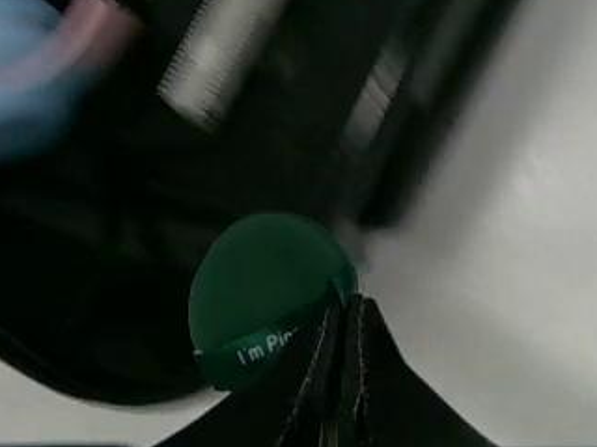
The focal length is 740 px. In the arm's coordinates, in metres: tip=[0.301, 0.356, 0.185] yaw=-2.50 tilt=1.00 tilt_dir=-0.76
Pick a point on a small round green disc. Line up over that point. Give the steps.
Small round green disc: pixel (267, 298)
Where the gripper would land: (464, 303)
Gap right in the image ≈ -0.018 m
Gap up in the image ≈ 0.003 m
Image right, in the arm's axes = (cos(yaw), sin(yaw)) = (cos(-2.50), sin(-2.50)) = (-0.801, -0.598)
Image up, in the arm's axes = (-sin(yaw), cos(yaw)) = (0.598, -0.801)
Move = gap right · image right + gap up · image up = -0.018 · (-0.801, -0.598) + 0.003 · (0.598, -0.801) = (0.016, 0.008) m
Target = tip + move = (0.301, 0.356) + (0.016, 0.008) = (0.317, 0.364) m
Distance to move = √(0.016² + 0.008²) = 0.018 m
Lined up before moving (within 0.02 m)? 0.018 < 0.02, so yes
